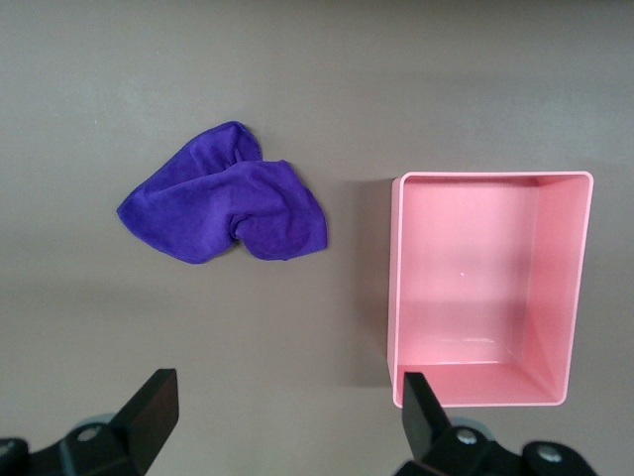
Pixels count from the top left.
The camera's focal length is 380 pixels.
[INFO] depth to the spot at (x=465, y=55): 53.8 cm.
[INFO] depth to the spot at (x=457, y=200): 57.3 cm.
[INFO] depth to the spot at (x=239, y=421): 64.1 cm.
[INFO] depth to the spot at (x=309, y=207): 56.5 cm.
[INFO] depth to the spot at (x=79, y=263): 58.9 cm.
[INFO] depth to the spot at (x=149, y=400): 12.5 cm.
